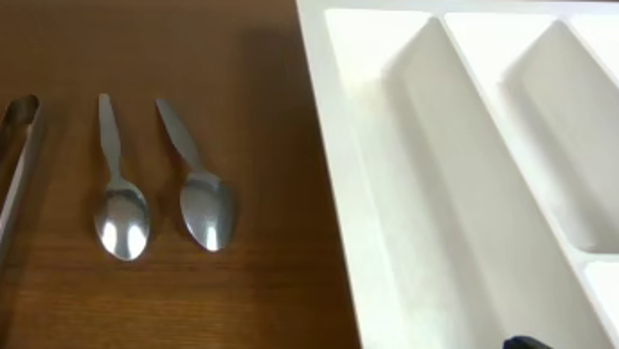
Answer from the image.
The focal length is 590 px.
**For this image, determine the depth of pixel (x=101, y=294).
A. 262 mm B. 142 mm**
A.

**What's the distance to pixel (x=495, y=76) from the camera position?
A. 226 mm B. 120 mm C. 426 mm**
C.

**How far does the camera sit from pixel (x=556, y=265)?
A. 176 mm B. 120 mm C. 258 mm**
C.

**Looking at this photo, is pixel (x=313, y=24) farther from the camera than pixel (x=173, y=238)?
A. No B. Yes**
B.

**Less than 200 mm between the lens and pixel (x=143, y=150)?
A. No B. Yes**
A.

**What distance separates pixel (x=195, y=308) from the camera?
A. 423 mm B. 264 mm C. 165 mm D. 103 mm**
B.

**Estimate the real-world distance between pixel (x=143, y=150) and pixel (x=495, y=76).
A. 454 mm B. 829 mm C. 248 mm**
C.

